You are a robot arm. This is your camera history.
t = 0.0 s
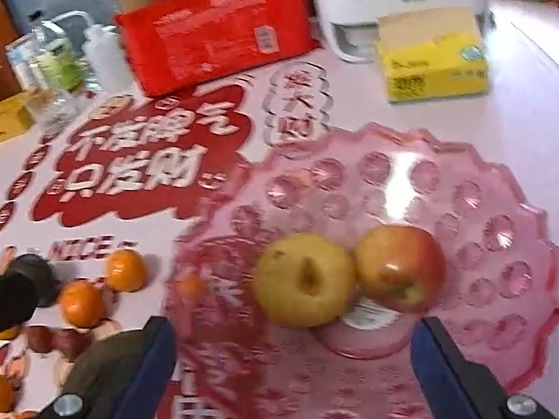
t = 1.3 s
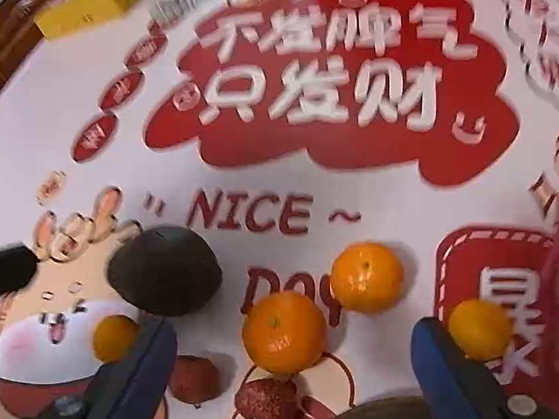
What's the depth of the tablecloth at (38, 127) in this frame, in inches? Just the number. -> 16.5
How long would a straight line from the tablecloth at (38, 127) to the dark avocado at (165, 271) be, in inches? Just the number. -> 13.2
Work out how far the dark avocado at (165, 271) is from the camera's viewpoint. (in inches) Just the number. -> 8.8
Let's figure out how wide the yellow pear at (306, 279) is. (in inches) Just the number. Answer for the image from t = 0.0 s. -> 2.9
